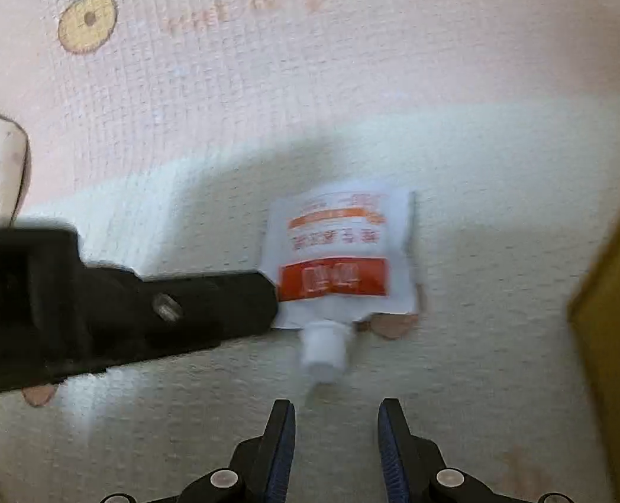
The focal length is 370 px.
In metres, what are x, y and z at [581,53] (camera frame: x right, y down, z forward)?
(0.264, -0.219, 0.255)

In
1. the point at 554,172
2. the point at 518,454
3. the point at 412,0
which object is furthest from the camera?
the point at 412,0

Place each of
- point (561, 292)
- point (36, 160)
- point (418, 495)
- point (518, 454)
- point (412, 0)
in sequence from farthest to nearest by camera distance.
point (36, 160), point (412, 0), point (561, 292), point (518, 454), point (418, 495)

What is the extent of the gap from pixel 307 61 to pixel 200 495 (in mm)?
324

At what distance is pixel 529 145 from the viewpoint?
23.0 cm

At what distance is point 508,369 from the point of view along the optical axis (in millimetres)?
144

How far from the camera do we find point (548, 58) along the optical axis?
26.6 centimetres

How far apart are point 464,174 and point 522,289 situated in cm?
9.0

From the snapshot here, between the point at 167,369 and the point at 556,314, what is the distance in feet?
0.69

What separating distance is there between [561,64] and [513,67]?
5.7 centimetres

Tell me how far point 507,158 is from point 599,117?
0.428 feet

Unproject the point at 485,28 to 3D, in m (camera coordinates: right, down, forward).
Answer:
(0.158, -0.222, 0.272)

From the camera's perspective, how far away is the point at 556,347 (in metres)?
0.14

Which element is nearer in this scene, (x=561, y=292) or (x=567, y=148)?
(x=561, y=292)

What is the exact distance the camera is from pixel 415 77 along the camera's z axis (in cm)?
29.3

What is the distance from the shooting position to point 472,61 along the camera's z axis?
28.3cm

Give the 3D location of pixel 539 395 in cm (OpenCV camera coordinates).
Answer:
(10.4, 6.2, 13.2)

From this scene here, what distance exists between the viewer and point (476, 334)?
158mm

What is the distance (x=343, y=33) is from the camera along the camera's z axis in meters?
0.29

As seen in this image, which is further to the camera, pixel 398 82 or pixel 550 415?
pixel 398 82

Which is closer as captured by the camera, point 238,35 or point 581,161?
point 581,161

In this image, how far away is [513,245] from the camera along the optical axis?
0.18 m

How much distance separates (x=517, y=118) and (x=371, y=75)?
130mm
